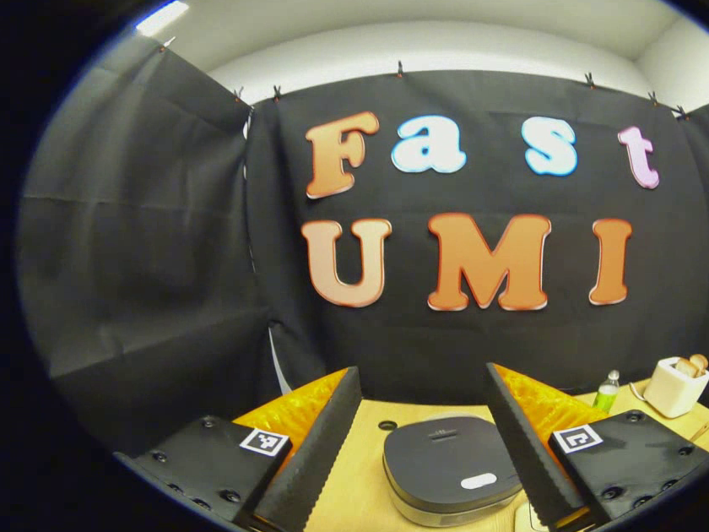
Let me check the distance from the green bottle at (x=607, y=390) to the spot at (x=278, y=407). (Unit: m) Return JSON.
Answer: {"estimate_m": 0.775}
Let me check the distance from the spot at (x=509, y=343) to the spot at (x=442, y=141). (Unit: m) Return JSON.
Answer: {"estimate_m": 0.770}
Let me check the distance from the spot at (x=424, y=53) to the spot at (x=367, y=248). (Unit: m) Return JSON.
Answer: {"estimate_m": 0.925}
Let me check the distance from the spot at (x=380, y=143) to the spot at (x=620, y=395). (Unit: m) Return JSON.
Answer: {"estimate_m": 1.316}
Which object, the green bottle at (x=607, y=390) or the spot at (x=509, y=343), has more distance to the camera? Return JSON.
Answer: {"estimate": "spot at (x=509, y=343)"}
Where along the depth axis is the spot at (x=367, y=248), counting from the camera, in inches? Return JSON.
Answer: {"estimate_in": 33.8}
